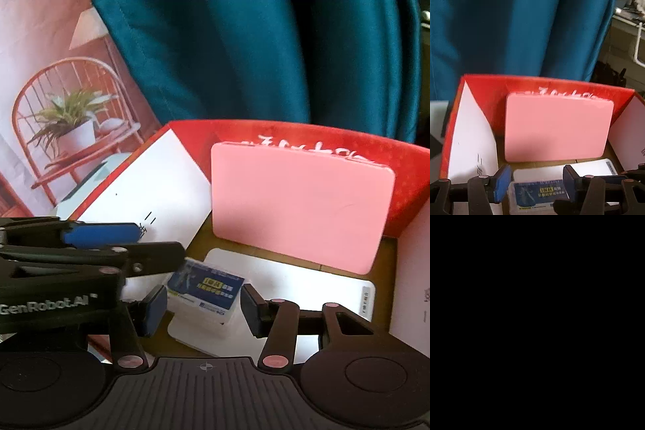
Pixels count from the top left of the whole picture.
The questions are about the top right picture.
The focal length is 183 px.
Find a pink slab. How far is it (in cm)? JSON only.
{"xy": [556, 129], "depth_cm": 28.0}
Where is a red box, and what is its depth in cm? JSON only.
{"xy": [564, 87], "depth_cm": 27.6}
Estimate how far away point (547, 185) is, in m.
0.23
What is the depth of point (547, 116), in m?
0.27
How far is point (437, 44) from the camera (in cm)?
27.3
